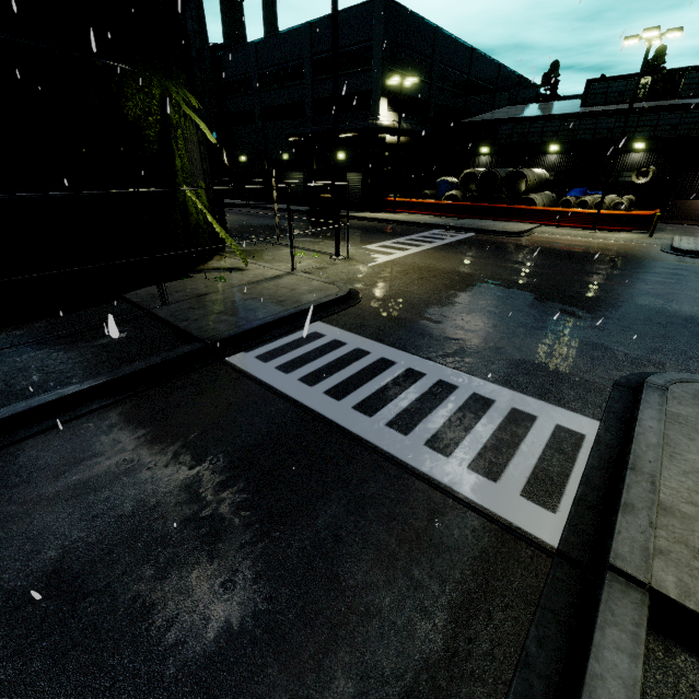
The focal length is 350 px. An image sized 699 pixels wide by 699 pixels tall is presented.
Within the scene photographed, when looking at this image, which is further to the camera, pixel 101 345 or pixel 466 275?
pixel 466 275

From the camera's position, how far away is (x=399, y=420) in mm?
5768

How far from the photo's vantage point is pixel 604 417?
18.9 feet

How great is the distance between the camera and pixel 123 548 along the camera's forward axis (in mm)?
3800

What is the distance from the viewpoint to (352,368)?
729 cm

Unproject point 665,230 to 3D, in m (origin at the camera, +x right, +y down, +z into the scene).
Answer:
(21.54, -8.11, 23.86)

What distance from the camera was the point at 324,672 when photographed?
2.88m

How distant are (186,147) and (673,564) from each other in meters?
15.9

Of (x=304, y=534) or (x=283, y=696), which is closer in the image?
(x=283, y=696)

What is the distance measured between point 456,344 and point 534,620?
5840 mm

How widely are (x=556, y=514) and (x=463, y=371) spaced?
132 inches

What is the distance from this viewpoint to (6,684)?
2.80m

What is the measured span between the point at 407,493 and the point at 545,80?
2581 inches

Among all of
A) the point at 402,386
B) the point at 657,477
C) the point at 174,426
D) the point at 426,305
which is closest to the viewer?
the point at 657,477

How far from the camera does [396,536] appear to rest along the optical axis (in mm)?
3943

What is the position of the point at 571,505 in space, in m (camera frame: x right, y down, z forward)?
(2.70, 1.90, 4.26)

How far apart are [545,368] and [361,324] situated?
4415 mm

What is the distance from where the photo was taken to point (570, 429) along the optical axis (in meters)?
5.60

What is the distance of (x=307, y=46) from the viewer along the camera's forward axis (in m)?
31.4

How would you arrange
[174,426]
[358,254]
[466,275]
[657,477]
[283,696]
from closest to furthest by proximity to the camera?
1. [283,696]
2. [657,477]
3. [174,426]
4. [466,275]
5. [358,254]

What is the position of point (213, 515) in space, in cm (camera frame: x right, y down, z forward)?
(-161, 198, 416)

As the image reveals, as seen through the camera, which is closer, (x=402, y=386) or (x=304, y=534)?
(x=304, y=534)

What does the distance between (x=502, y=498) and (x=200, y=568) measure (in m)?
3.58
